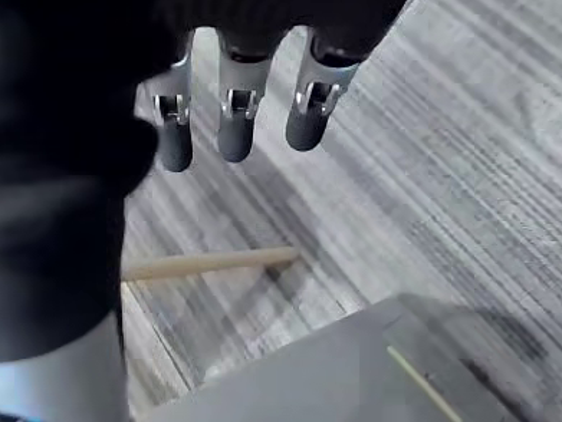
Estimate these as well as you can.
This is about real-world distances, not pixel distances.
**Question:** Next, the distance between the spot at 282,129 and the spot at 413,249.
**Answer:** They're about 25.5 cm apart.

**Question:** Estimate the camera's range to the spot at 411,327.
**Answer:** Close to 52.8 cm.

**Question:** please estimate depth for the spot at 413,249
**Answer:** It's 57.5 cm away.

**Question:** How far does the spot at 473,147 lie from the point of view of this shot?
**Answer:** Around 53.1 cm.

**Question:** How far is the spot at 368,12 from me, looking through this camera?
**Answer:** 8.4 cm from the camera.

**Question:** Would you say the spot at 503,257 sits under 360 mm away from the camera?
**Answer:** No.

